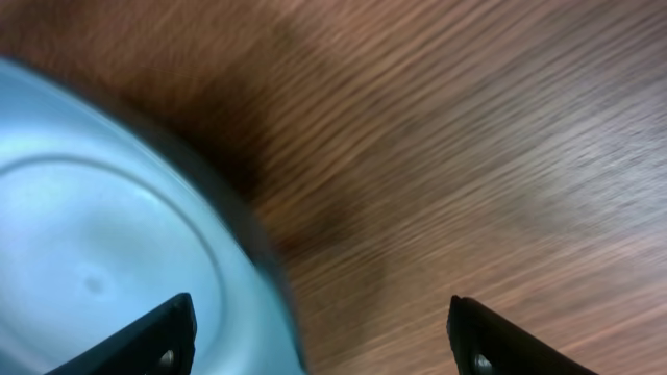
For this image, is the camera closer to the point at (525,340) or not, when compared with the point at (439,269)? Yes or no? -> yes
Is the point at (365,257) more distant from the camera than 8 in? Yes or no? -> no
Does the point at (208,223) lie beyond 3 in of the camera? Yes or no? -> yes
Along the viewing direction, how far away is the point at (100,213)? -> 5.2 in
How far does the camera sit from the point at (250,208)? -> 5.2 in
